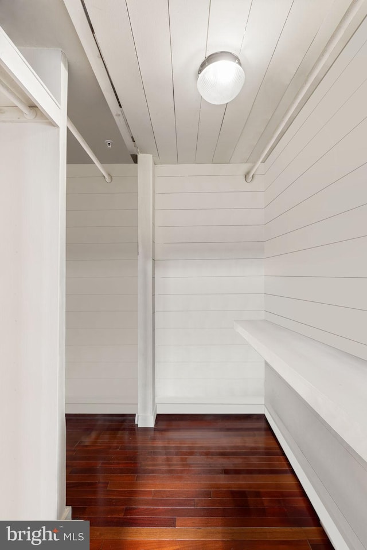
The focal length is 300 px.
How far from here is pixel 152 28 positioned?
52.4 inches

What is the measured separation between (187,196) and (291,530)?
2.61 metres

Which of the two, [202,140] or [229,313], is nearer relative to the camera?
[202,140]

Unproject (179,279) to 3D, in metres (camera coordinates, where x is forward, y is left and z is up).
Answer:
(2.97, 0.04, -0.05)

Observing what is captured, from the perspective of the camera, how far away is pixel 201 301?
9.73ft

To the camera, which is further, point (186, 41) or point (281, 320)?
point (281, 320)

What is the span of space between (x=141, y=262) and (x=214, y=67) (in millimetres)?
1658

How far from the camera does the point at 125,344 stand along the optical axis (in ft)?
10.0

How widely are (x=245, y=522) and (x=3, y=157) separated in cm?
237

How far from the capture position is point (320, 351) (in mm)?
1404

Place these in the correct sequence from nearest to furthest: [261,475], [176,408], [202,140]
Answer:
1. [261,475]
2. [202,140]
3. [176,408]

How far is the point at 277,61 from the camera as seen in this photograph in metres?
1.52

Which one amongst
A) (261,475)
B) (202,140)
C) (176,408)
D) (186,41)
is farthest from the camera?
(176,408)

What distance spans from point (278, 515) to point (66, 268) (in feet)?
8.70

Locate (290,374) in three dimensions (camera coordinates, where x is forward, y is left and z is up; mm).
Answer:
(1077, -389, -362)

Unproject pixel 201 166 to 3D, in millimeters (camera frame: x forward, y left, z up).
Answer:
(2945, -180, 1082)

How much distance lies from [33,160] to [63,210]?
0.28 meters

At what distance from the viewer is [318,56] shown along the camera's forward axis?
148cm

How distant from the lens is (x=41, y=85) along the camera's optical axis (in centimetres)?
132

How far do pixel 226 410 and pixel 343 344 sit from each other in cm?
187

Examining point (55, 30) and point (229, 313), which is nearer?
point (55, 30)

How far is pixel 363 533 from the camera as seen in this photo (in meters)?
1.25

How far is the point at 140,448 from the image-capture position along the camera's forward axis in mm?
2371
